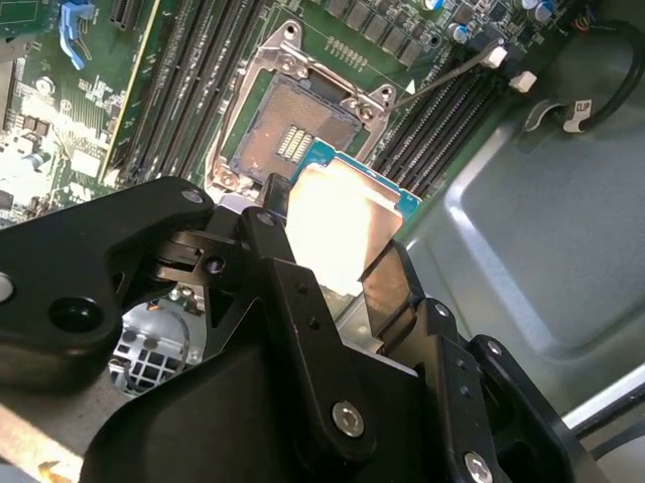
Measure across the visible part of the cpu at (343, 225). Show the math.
Physical size ≈ 4.0 cm
Opposite edges: (290, 193), (382, 249)
Apparent size = √((382 - 290)² + (249 - 193)²) = 108 px
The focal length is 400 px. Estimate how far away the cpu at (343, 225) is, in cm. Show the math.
Distance = focal length · physical size / apparent size = 400 · 4.0 / 108 = 14.8 cm
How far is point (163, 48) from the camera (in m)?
0.183
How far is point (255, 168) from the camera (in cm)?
21.9
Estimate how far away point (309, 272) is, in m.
0.093
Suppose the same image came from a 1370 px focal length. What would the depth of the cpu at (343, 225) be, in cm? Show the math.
Distance = focal length · physical size / apparent size = 1370 · 4.0 / 108 = 50.7 cm
